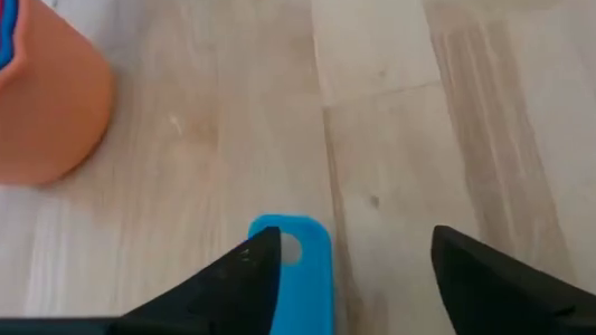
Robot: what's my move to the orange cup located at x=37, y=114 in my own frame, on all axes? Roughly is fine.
left: 12 cm; up: 3 cm; forward: 4 cm
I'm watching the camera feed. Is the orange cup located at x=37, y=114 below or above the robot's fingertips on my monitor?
above
